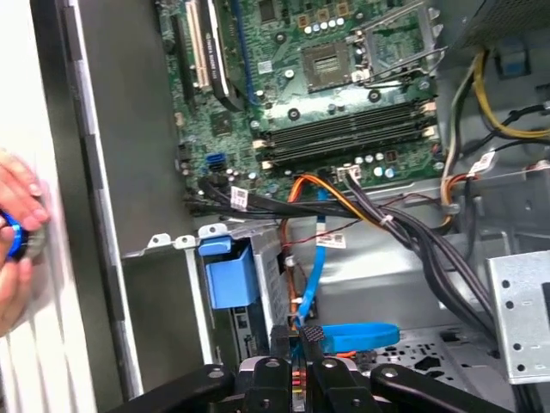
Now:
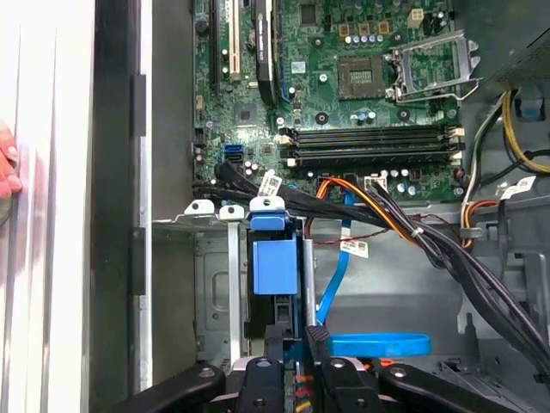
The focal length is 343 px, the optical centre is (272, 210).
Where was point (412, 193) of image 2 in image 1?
[390, 175]
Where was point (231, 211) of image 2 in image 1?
[185, 241]
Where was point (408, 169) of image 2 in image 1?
[383, 152]
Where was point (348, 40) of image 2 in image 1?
[308, 31]
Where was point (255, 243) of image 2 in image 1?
[208, 265]
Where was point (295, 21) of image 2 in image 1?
[255, 20]
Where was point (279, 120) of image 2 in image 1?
[253, 123]
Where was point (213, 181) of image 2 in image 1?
[201, 192]
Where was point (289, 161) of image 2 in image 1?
[263, 164]
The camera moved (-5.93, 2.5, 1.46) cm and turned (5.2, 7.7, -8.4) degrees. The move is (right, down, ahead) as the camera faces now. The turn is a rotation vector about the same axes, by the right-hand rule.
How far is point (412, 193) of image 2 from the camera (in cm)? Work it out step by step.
Same point in image 1: (390, 175)
Lens distortion: small
Without the rotation = (390, 175) rotated by (-5.2, -7.7, 8.4) degrees = (342, 220)
Disparity in x = 342 - 412 = -70 px
Pixels from centre = 342 - 272 = 70 px
Depth = (focal length · move right - pixels from centre · move ahead) / disparity = (343 · (-5.93) - 70 · 1.46) / (-70) = (-2033.99 - 102.2) / (-70) = -2136.19 / (-70) = 30.5 cm
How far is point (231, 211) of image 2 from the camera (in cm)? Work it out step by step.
Same point in image 1: (185, 241)
Lens distortion: small
Without the rotation = (185, 241) rotated by (-5.2, -7.7, 8.4) degrees = (126, 257)
Disparity in x = 126 - 231 = -105 px
Pixels from centre = 126 - 272 = -146 px
Depth = (focal length · move right - pixels from centre · move ahead) / disparity = (343 · (-5.93) - (-146) · 1.46) / (-105) = (-2033.99 - (-213.16)) / (-105) = -1820.83 / (-105) = 17.3 cm
